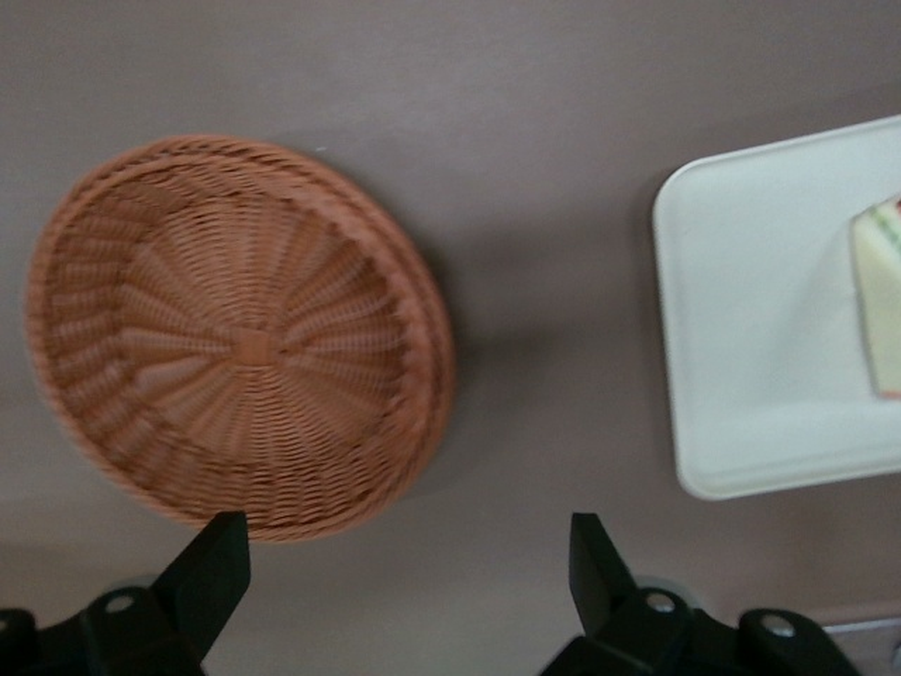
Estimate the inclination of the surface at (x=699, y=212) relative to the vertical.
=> approximately 90°
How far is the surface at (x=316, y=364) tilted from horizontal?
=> approximately 1°
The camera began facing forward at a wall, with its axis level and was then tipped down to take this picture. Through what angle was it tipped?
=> approximately 71°
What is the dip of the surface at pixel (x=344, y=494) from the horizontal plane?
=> approximately 57°
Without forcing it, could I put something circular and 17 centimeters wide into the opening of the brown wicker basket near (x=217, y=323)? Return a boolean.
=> true
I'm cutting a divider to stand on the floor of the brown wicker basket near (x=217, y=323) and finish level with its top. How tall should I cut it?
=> approximately 5 centimeters
